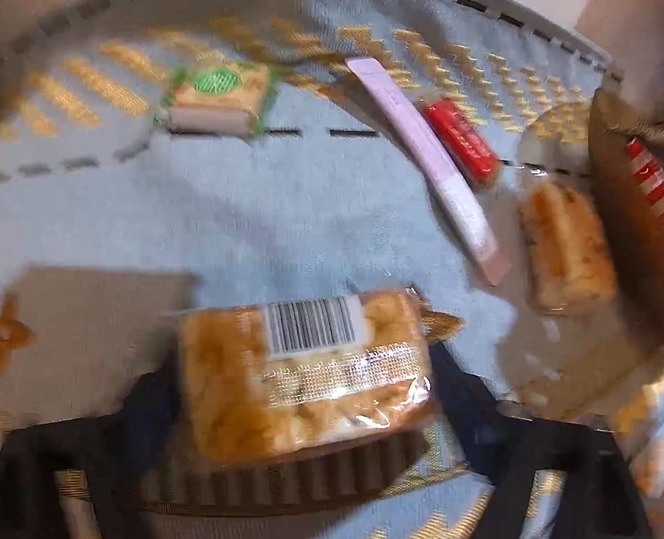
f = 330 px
Estimate how far from the lens pixel x=458, y=410 is. A rough figure will do.
Answer:
Approximately 81 millimeters.
How much more remote from the camera is pixel x=540, y=134 than pixel x=266, y=447? A rough figure will do.
Answer:
Approximately 148 millimeters.
What's the depth to pixel x=550, y=353? A rough figure will do.
Answer:
Approximately 139 millimeters.
Estimate the distance that separates pixel x=458, y=410 and pixel x=121, y=336. A rough figure will do.
Answer:
Approximately 122 millimeters.
From the camera, how far is pixel x=297, y=278? A rough figure will do.
Answer:
Approximately 130 millimeters.
Distance of pixel x=121, y=336 from camera < 70 millimeters?
Answer:
No.
